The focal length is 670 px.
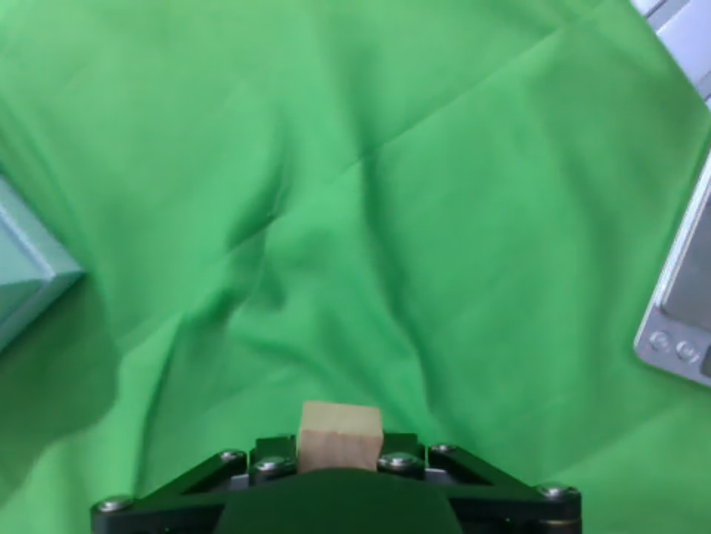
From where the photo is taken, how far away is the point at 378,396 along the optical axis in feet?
1.089

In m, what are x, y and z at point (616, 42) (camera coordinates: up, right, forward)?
(0.104, 0.121, 0.313)

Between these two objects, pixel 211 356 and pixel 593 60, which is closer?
pixel 593 60

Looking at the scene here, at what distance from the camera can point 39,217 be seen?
1.116 ft

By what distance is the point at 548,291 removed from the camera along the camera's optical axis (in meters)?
0.323

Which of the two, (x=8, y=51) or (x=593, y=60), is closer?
(x=593, y=60)

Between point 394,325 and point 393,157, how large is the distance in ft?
0.268

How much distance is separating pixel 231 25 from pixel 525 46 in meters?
0.142

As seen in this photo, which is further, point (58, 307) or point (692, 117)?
point (58, 307)

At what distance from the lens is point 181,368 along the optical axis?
0.338 metres

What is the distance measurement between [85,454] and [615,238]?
0.936 feet

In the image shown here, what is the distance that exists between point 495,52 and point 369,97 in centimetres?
6.3

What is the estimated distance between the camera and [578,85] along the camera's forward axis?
1.036 ft

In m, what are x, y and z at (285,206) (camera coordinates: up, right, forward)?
(0.030, -0.035, 0.330)

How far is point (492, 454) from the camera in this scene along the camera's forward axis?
1.083 ft

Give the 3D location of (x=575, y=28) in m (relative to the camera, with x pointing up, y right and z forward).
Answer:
(0.111, 0.103, 0.314)

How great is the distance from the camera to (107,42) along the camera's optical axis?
1.096ft

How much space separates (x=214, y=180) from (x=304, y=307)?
0.078 metres

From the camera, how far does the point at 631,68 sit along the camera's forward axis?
0.313 meters

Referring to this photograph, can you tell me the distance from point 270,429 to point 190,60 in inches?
7.42

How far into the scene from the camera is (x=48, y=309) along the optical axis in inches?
13.48
